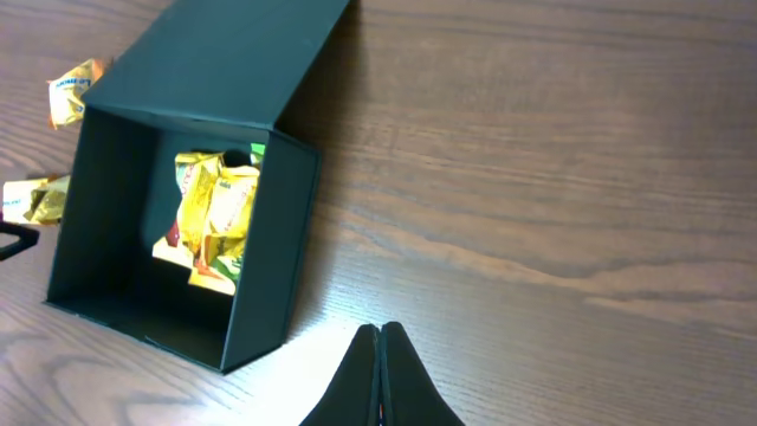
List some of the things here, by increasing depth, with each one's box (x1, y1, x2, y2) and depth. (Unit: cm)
- dark green box: [47, 0, 349, 373], 31.7 cm
- yellow snack packet: [205, 166, 260, 238], 32.9 cm
- yellow snack packet: [175, 153, 221, 254], 35.3 cm
- yellow snack packet: [47, 59, 106, 129], 40.7 cm

